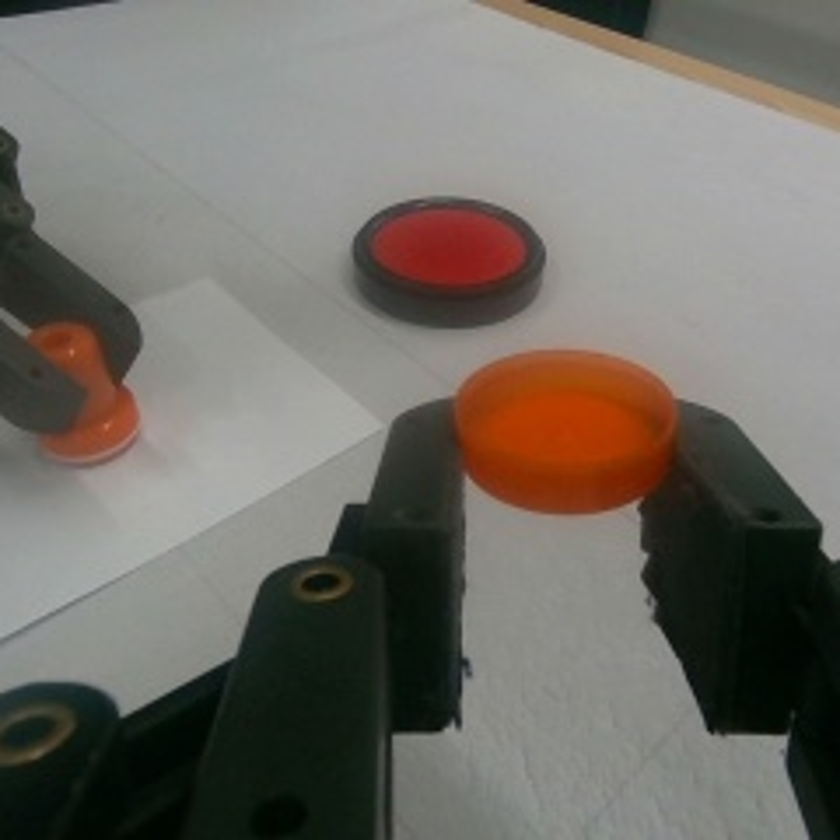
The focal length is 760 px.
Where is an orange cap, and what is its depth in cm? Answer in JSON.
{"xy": [99, 435], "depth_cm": 19.7}
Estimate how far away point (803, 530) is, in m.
0.071
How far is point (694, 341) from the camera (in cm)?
26.0
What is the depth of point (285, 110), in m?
0.381
